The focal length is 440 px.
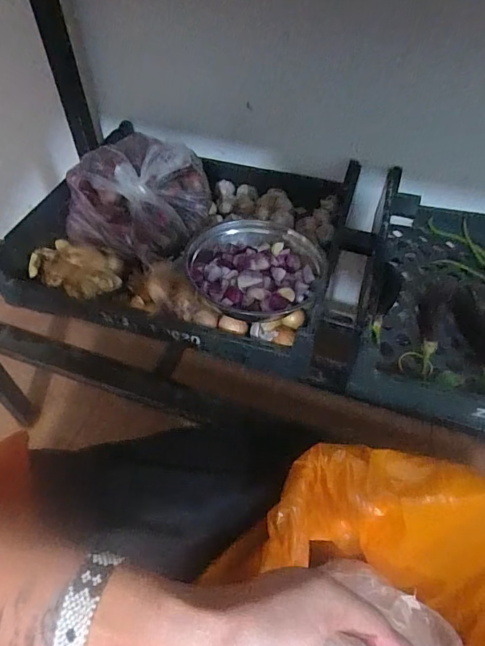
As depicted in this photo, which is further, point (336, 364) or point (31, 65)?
point (31, 65)

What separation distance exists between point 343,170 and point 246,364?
0.52 metres

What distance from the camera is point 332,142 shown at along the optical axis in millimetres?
930

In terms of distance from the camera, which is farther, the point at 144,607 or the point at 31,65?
the point at 31,65

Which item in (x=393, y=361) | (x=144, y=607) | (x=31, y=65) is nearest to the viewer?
(x=144, y=607)

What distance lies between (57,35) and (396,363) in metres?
0.89

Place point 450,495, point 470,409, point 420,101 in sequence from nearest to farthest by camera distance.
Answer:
point 450,495 < point 470,409 < point 420,101

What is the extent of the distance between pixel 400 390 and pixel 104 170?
0.64 m

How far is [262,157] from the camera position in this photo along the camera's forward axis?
1019 mm

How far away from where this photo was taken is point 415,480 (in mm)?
433

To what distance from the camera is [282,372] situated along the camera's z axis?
28.09 inches

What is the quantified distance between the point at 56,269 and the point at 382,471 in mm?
613

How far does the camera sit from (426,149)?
2.929ft

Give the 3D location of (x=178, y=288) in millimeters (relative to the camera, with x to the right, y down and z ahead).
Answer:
(-107, -58, 747)

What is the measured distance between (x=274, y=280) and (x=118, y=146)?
1.431 feet

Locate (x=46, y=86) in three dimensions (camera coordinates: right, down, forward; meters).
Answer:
(-0.432, -0.521, 0.972)

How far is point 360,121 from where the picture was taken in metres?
0.86

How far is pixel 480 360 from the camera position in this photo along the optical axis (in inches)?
28.49

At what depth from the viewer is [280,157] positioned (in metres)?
1.01

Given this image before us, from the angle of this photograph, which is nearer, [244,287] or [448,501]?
[448,501]

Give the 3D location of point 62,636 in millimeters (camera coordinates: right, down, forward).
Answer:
(-86, 149, 211)

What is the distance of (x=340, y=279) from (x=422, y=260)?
0.567ft

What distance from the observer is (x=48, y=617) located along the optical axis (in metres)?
0.22
